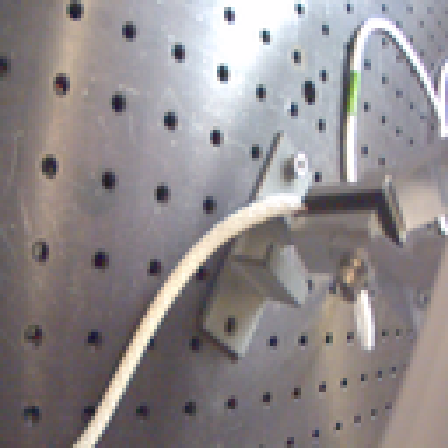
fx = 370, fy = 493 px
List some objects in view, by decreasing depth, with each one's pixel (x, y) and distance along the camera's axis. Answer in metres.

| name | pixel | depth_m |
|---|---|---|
| white cable | [351, 117] | 0.221 |
| gray metal bracket | [260, 267] | 0.154 |
| white cable | [278, 204] | 0.140 |

